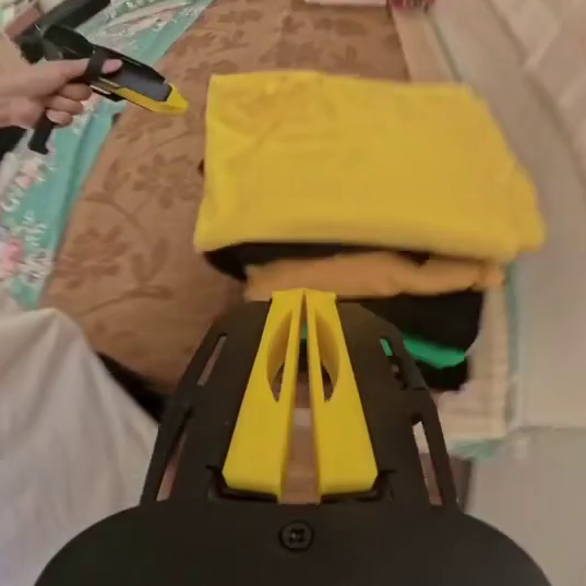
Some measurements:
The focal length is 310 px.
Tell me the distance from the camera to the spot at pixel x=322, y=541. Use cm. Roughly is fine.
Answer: 4 centimeters.
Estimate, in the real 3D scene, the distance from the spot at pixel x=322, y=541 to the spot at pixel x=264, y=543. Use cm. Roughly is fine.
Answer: 1 centimeter.
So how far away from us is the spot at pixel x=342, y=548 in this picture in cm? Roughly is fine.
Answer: 4 centimeters.
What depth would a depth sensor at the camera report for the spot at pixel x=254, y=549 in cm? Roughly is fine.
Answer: 4 centimeters.
